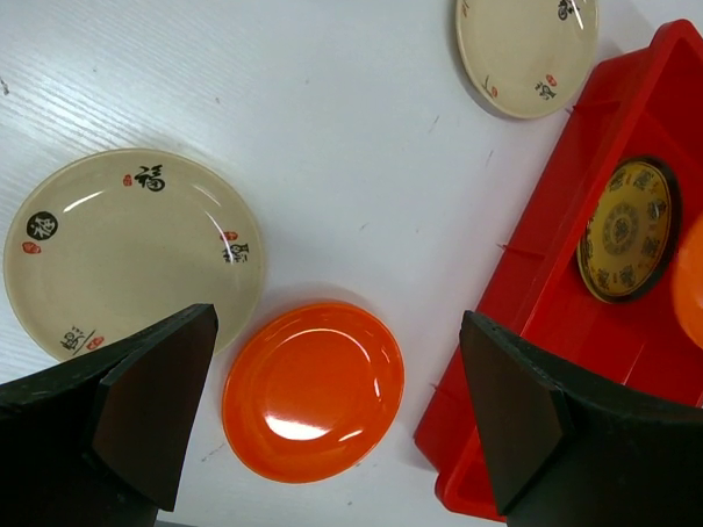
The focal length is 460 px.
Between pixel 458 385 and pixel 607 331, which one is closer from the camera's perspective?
pixel 458 385

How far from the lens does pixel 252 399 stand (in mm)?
342

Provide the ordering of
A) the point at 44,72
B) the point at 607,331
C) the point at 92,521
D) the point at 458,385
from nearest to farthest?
1. the point at 92,521
2. the point at 44,72
3. the point at 458,385
4. the point at 607,331

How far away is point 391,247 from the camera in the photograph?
378 millimetres

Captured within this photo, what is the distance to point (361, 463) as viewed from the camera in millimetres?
408

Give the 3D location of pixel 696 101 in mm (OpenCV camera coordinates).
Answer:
(322, -151, 421)

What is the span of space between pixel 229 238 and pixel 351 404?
0.172 metres

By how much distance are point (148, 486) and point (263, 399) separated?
0.826 feet

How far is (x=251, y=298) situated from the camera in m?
0.325

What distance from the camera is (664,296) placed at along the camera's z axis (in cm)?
53.1

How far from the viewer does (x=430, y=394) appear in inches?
16.70

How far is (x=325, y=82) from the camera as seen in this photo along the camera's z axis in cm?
33.0

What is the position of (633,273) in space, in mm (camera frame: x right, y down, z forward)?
(303, 11, 484)

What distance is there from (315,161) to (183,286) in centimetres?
12.9

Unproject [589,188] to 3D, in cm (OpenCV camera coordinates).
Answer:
(18.7, -5.9, 35.5)

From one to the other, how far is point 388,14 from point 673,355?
1.555 ft

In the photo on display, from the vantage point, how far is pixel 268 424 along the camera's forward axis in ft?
1.162

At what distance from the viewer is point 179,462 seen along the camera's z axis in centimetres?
12.2

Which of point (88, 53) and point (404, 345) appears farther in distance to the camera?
point (404, 345)

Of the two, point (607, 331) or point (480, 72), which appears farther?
point (607, 331)

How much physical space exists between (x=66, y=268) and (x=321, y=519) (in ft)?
0.970

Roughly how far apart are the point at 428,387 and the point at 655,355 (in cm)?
29.7

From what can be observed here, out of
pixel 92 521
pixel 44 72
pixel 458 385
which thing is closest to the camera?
pixel 92 521
